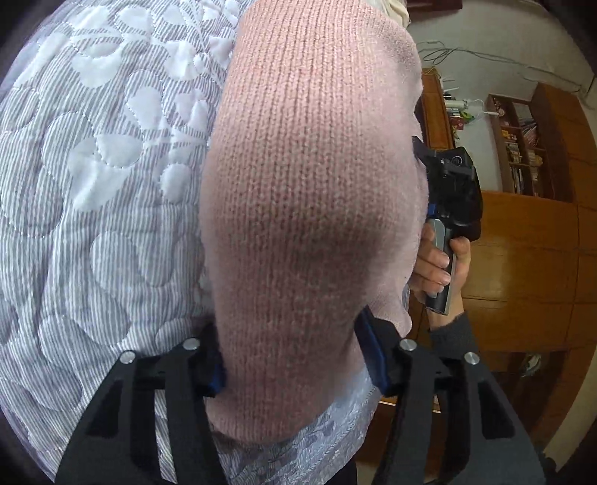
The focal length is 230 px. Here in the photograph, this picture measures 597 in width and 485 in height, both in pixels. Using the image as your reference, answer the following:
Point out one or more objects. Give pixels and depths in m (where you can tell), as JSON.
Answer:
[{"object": "bookshelf", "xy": [518, 149]}, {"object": "grey quilted bedspread", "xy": [104, 186]}, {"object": "folded pink knit garment", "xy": [309, 180], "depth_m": 0.069}]

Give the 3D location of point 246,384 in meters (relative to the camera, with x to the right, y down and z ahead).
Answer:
(-0.021, 0.054, 0.076)

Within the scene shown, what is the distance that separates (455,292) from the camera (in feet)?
0.885

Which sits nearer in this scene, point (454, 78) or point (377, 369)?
point (377, 369)

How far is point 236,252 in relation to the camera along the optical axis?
0.073 metres

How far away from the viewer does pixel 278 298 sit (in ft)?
0.249

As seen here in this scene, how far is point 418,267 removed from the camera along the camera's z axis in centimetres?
24.9

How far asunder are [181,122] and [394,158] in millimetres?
81

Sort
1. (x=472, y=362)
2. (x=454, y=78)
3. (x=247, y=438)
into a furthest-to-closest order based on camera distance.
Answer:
(x=454, y=78), (x=247, y=438), (x=472, y=362)

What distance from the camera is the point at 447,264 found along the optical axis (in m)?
0.233

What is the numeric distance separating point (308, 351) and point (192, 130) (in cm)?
9.4

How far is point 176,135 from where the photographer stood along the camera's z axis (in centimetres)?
6.6

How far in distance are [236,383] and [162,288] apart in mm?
47

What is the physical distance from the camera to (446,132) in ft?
4.431

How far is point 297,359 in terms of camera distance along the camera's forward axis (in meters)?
0.078

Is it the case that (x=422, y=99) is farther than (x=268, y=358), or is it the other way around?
(x=422, y=99)

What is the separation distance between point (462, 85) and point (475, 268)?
1.790m

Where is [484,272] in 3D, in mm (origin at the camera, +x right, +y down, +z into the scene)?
(1241, 186, 1163)
